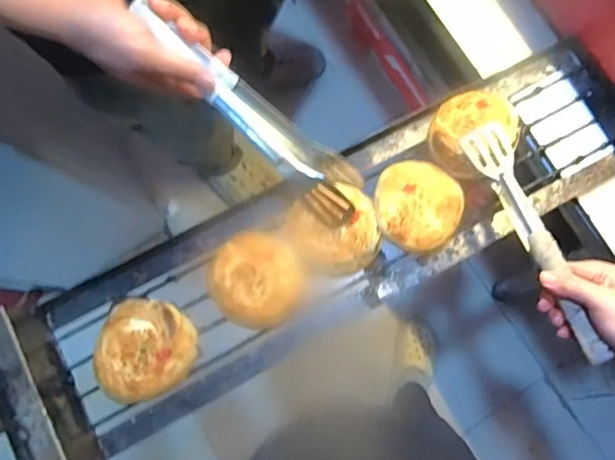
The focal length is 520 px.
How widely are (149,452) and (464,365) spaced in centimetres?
81.8

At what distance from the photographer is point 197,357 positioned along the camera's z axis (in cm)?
56.2

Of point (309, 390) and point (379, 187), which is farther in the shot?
point (309, 390)

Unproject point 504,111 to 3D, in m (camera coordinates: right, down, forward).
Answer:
(0.214, -0.128, 0.535)

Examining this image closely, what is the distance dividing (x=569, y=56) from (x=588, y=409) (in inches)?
39.81

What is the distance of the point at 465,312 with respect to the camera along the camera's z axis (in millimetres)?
1360

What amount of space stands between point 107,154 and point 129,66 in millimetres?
788

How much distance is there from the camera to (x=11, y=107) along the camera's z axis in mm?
987

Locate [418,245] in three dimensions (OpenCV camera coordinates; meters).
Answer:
(0.120, 0.017, 0.540)

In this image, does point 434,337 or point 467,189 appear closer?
point 467,189

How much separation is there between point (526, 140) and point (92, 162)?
3.064 ft

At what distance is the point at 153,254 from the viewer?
0.605m

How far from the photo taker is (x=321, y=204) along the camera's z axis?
0.538m

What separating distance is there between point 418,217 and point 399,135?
12.2 cm

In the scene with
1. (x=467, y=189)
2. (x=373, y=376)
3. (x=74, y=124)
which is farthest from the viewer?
(x=373, y=376)

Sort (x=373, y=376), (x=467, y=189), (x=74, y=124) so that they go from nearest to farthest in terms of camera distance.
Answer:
(x=467, y=189), (x=74, y=124), (x=373, y=376)

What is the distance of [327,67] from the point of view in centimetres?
155.6

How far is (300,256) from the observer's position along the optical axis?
543 mm

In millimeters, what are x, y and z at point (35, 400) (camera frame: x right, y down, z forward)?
(-242, 155, 512)

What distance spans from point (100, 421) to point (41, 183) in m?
0.718

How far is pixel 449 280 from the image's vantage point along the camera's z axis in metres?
1.348

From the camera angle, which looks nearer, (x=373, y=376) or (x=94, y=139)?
(x=94, y=139)

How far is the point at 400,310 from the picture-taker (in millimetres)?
1333
